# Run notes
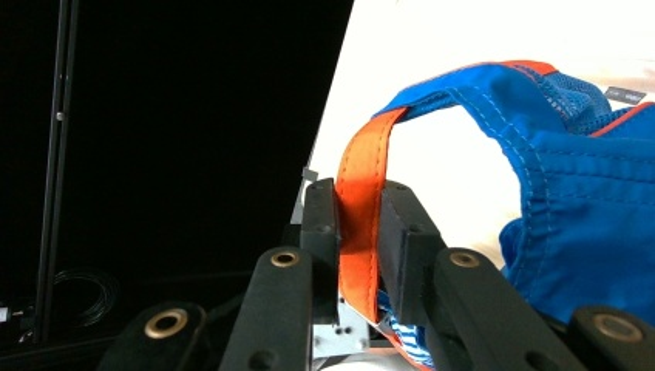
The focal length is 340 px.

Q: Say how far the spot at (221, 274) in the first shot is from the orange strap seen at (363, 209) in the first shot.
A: 60.1 in
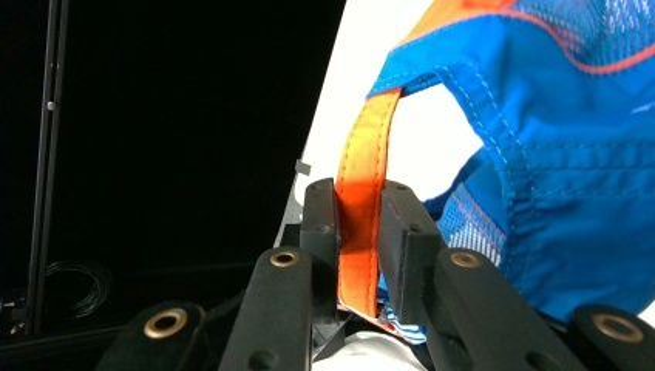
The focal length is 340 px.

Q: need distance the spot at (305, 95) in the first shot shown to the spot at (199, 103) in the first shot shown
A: 15.8 in
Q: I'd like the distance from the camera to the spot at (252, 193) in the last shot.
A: 56.2 in
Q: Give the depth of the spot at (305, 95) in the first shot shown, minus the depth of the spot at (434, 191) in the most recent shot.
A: 36.1 in
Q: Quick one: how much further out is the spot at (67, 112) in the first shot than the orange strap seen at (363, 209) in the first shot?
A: 31.8 in
